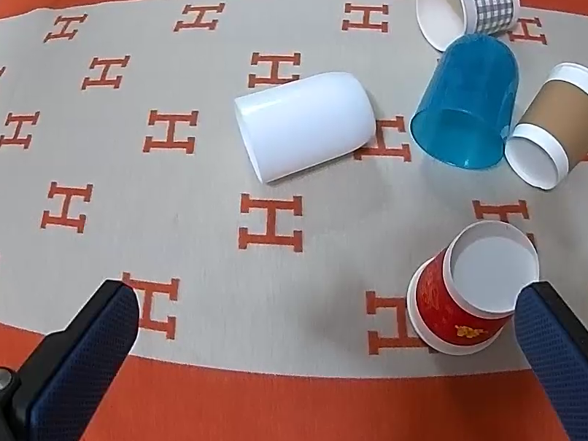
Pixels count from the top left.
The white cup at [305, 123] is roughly 62 millimeters across.
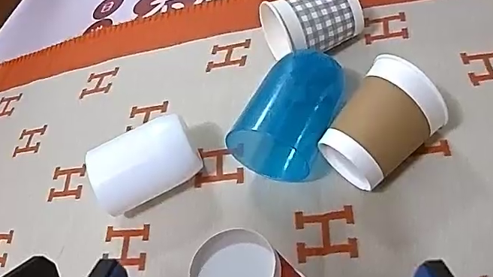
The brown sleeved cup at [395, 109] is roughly 62 millimeters across.
